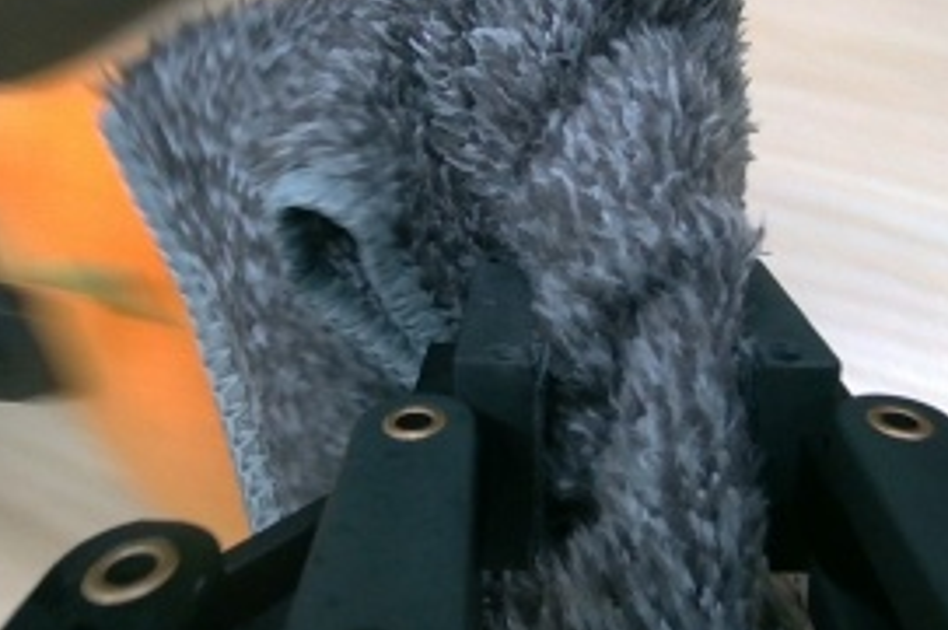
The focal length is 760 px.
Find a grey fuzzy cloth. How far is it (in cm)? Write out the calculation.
Pixel: (428, 120)
Edges: (179, 279), (755, 243)
Apparent span = sqrt((755 - 179)^2 + (279 - 243)^2) = 577 px
Actual span ≈ 6.9 cm
Distance = focal length * actual span / apparent span = 760 * 6.9 / 577 = 9.1 cm
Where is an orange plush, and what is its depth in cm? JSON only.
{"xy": [33, 236], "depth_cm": 14.9}
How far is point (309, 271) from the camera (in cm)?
9.0
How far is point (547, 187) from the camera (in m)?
0.08
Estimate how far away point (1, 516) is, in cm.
20.4
